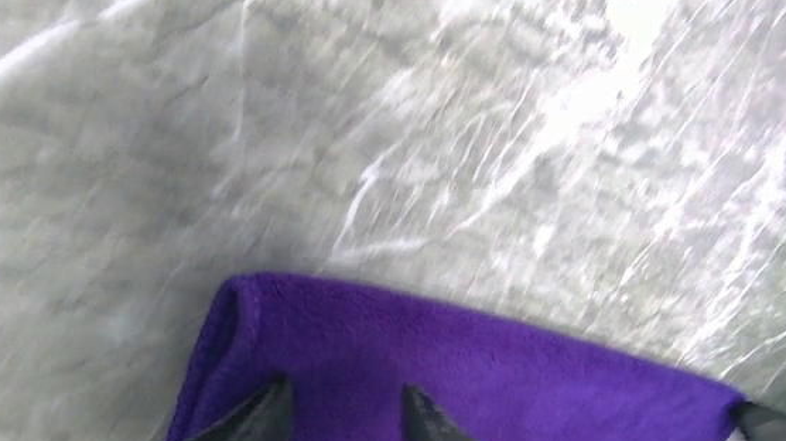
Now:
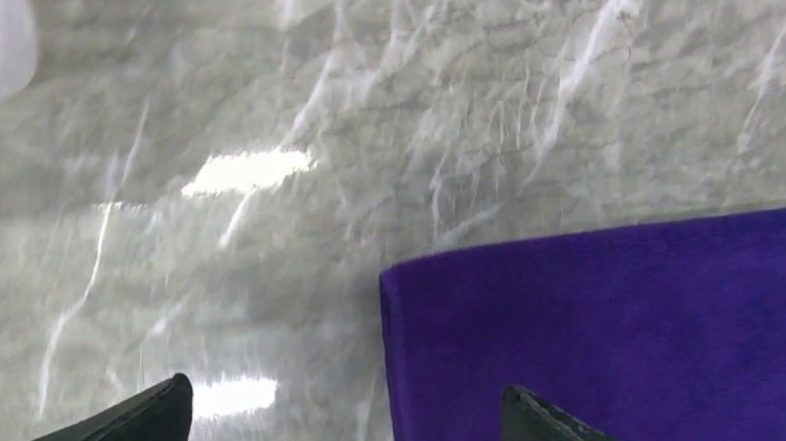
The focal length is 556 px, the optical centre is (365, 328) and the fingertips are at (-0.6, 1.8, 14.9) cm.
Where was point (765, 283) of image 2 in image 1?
[583, 416]
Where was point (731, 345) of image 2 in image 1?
out of view
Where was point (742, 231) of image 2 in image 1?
[598, 366]
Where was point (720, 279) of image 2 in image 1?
[561, 403]
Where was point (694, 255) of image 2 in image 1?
[560, 377]
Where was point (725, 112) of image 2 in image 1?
[631, 241]
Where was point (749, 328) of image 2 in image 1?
out of view
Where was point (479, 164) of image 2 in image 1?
[427, 179]
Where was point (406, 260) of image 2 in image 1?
[283, 269]
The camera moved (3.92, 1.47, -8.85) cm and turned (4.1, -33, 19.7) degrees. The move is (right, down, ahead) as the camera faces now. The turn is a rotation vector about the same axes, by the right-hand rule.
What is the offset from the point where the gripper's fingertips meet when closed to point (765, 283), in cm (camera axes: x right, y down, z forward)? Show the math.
Match in image 1: (583, 416)
Lens distortion: small
Corrected for the turn = (583, 416) rotated by (-4.1, 33, -19.7) degrees = (1188, 316)
Disparity in x = 1188 - 765 = 423 px
Pixels from centre = 1188 - 365 = 823 px
Depth = (focal length * move right - pixels from centre * move ahead) / disparity = (556 * 3.92 - 823 * (-8.85)) / 423 = (2179.52 - (-7283.55)) / 423 = 9463.07 / 423 = 22.4 cm
Right of the camera: about 16.4 cm
Down from the camera: about -1.9 cm
Offset = (right, down, depth) - fingertips = (16.4, -1.9, 22.4) - (-0.6, 1.8, 14.9) = (17.0, -3.7, 7.5) cm
Between the fingers? no
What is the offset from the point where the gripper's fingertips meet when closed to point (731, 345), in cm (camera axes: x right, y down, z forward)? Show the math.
Match in image 1: out of view, so can't triangulate
Estimated depth: about 23.0 cm
Right of the camera: about 15.4 cm
Down from the camera: about 0.7 cm
Offset = (right, down, depth) - fingertips = (15.4, 0.7, 23.0) - (-0.6, 1.8, 14.9) = (16.0, -1.1, 8.1) cm
Between the fingers? no
